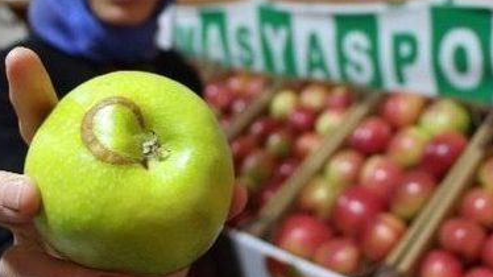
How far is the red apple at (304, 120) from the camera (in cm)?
139.5
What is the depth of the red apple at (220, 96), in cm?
157.9
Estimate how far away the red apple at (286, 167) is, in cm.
131.2
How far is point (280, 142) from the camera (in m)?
1.37
